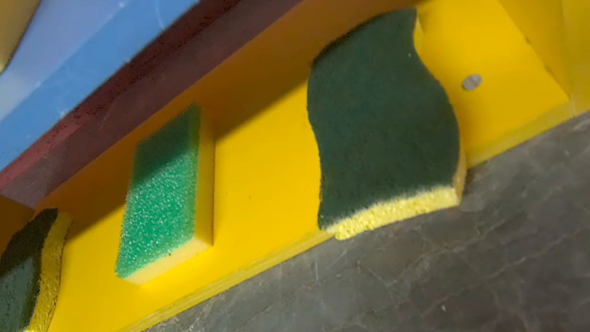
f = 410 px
distance from camera to the green sponge at pixel x=383, y=117? Reply in plain English. -> It's 19.9 centimetres away.
Could a parallel gripper set to 10 centimetres close around the green sponge at pixel x=383, y=117? (yes/no) -> Yes
